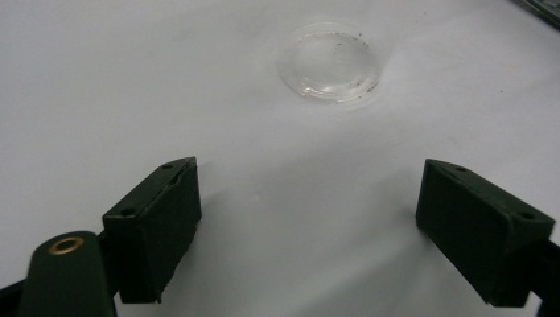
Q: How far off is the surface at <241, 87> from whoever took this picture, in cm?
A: 13.3 cm
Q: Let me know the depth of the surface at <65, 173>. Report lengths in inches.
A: 4.4 in
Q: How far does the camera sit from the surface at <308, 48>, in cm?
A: 14.5 cm
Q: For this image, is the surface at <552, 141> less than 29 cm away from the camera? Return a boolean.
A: true
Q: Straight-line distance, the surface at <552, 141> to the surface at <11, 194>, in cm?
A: 21.6 cm
